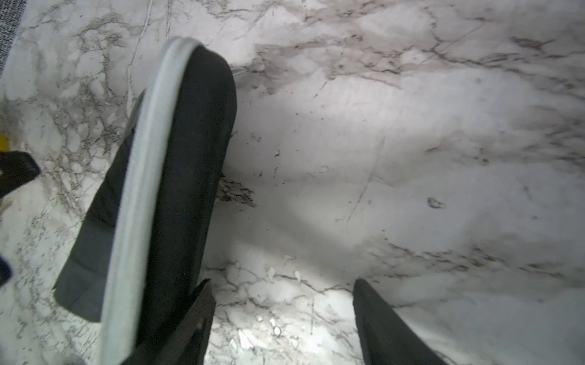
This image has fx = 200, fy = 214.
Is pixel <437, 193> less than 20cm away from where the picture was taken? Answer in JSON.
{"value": true}
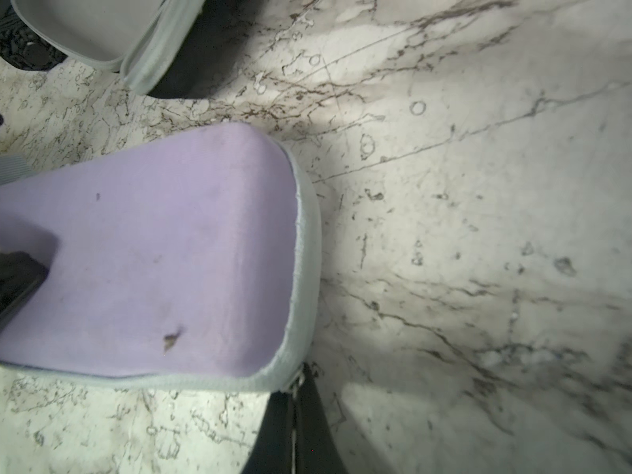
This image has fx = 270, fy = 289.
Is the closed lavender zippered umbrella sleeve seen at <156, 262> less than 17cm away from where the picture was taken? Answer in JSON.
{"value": true}
